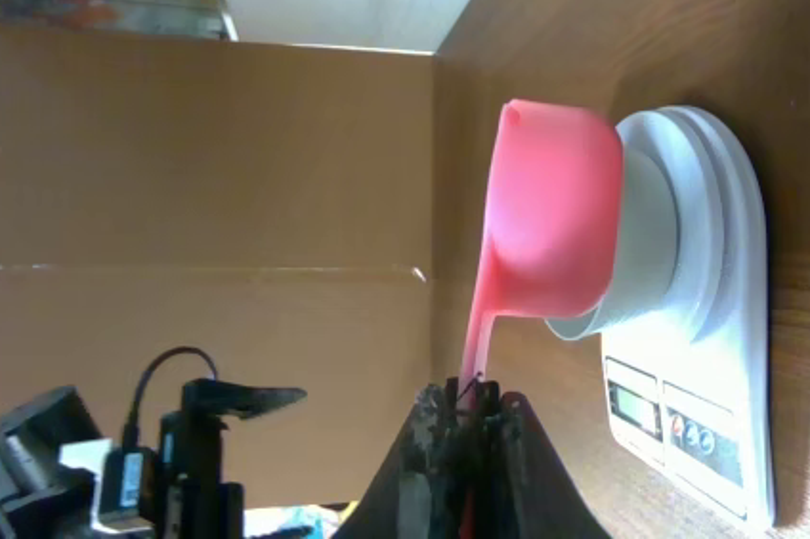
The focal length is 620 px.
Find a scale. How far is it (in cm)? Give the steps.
Position in the image: (684, 356)
Edges: (677, 107), (690, 493)
Span in the image = √((690 - 677)² + (493 - 107)²) = 386 px
Physical span ≈ 21.8 cm
Distance = focal length · physical span / span in the image = 620 · 21.8 / 386 = 35.0 cm
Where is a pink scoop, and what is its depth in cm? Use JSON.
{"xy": [564, 226], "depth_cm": 11.1}
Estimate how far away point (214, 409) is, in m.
0.470
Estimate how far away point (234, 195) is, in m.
1.083
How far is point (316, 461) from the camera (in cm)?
108.1
